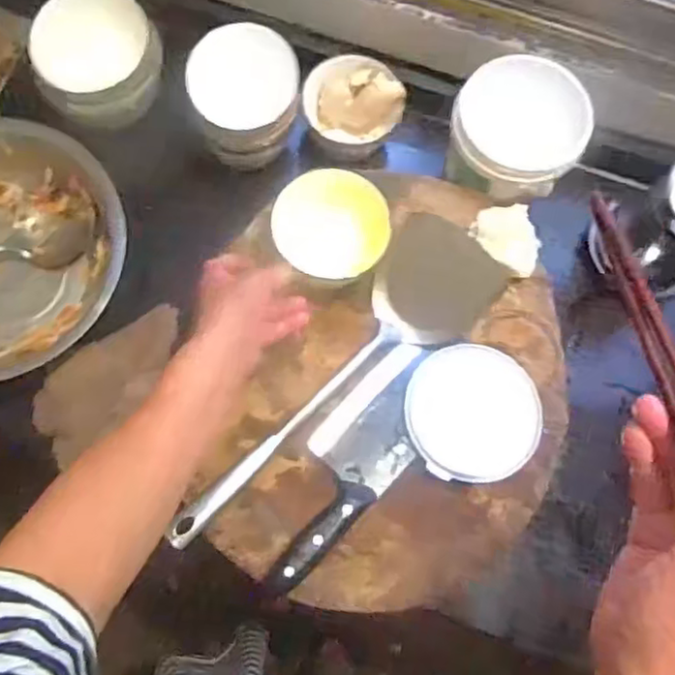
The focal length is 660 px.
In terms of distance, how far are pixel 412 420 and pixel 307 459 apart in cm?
10.2

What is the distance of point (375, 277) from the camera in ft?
2.12

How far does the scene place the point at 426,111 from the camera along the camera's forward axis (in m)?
0.80

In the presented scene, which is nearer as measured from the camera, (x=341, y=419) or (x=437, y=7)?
(x=341, y=419)

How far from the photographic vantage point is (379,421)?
0.61 meters

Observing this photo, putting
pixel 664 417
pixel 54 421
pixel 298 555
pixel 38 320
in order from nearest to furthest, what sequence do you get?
pixel 664 417 < pixel 298 555 < pixel 54 421 < pixel 38 320

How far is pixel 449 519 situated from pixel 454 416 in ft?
0.32

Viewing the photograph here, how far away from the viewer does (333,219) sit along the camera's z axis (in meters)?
0.61

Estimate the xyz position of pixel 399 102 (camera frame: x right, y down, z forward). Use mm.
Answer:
(64, -251, 742)

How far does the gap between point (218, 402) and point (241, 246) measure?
9.20 inches

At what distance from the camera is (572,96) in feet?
2.24

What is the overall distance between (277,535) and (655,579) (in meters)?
0.34

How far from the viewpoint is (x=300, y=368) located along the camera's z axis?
0.62 meters

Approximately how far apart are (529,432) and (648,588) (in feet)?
1.04

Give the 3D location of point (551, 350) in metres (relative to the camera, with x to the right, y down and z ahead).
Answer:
(0.202, 0.014, 0.654)

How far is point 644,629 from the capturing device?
12.44 inches

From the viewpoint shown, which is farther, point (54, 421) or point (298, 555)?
point (54, 421)

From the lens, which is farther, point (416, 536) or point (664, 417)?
point (416, 536)

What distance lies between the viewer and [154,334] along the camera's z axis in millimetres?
702

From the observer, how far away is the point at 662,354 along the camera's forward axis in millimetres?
377

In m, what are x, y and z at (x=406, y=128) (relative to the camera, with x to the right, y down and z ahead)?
(0.078, -0.243, 0.808)

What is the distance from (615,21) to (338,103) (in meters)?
0.29

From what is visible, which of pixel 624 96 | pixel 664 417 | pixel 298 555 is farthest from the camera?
pixel 624 96
